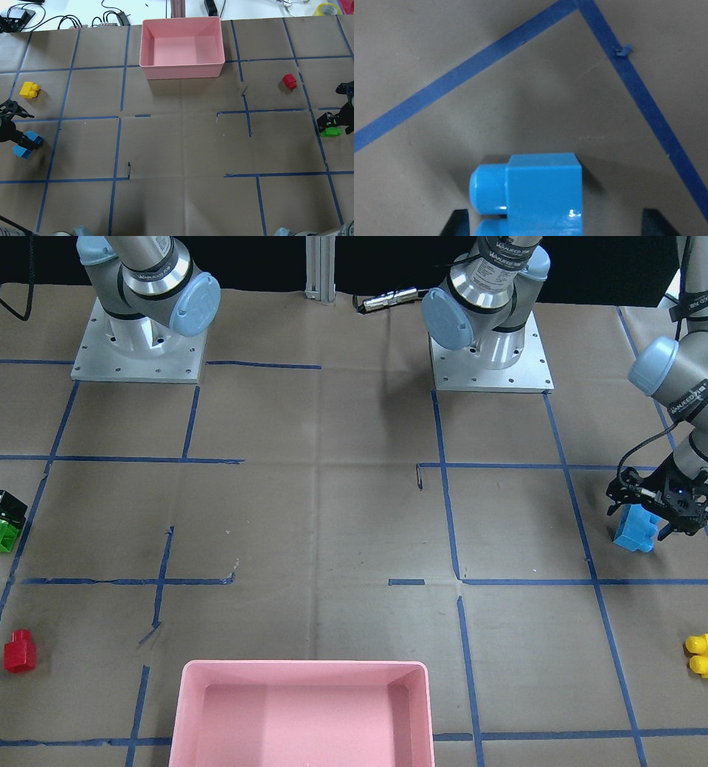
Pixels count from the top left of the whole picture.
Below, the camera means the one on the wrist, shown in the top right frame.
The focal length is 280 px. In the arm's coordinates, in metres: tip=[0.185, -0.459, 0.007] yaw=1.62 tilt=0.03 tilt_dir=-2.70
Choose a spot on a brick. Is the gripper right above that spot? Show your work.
Brick: pixel (531, 210)
Going straight down, the gripper lands at: (557, 214)
Offset right in the image ≈ -0.014 m
Offset up in the image ≈ 0.011 m
Image right, in the arm's axes = (cos(yaw), sin(yaw)) = (cos(1.62), sin(1.62)) = (-0.049, 0.999)
Image up, in the arm's axes = (-sin(yaw), cos(yaw)) = (-0.999, -0.049)
Move = offset right · image right + offset up · image up = -0.014 · (-0.049, 0.999) + 0.011 · (-0.999, -0.049) = (-0.010, -0.015) m
Goal = tip + move = (0.185, -0.459) + (-0.010, -0.015) = (0.175, -0.474) m
Distance to move = √((-0.010)² + (-0.015)²) = 0.018 m
Lined up (within 0.02 m)? 0.018 < 0.02, so yes
